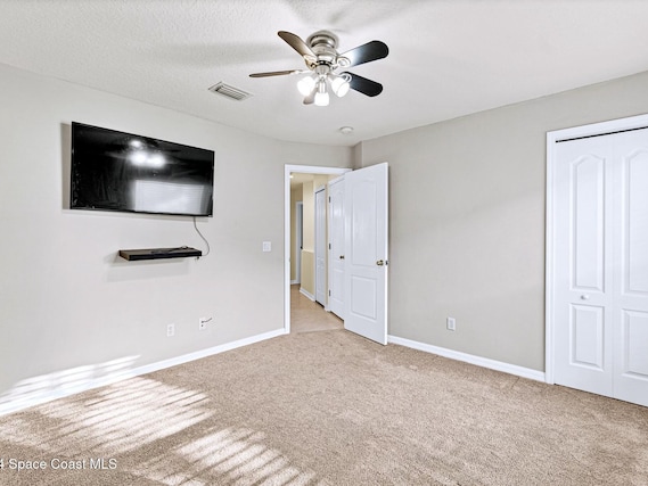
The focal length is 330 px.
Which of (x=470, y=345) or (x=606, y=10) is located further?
(x=470, y=345)

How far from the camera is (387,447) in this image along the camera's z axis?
6.62 feet

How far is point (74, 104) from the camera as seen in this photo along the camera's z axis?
2.69 m

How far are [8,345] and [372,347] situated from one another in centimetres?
322

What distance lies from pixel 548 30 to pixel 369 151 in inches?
95.0

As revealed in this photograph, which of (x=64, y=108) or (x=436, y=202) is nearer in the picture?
(x=64, y=108)

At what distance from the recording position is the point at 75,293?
2705 mm

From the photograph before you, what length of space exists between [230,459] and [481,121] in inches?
138

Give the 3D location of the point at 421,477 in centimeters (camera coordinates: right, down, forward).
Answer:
(52, 125, 176)

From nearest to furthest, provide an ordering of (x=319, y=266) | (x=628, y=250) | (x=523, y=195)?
(x=628, y=250) < (x=523, y=195) < (x=319, y=266)

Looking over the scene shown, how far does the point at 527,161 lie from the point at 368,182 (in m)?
1.70

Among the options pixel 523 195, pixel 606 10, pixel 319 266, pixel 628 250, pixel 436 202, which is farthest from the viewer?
pixel 319 266

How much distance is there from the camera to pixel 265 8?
1782mm

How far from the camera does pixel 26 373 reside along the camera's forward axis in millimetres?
2489

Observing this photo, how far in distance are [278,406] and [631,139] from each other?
3.38 meters

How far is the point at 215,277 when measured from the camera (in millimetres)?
3647

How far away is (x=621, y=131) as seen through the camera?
2.57 meters

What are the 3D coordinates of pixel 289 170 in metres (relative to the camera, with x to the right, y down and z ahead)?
(-0.44, -0.95, 4.32)

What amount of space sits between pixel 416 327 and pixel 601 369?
164 cm

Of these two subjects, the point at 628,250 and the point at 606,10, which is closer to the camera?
the point at 606,10

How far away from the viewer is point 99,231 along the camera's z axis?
2831 mm

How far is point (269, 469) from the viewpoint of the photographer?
1.83 m

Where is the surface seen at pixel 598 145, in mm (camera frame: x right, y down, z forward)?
(2216, -792, 2656)
